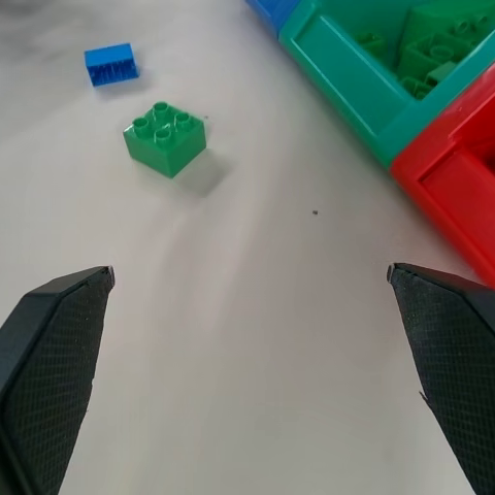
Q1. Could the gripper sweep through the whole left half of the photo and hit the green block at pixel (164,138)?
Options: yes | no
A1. yes

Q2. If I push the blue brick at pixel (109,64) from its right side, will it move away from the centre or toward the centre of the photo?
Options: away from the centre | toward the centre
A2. away from the centre

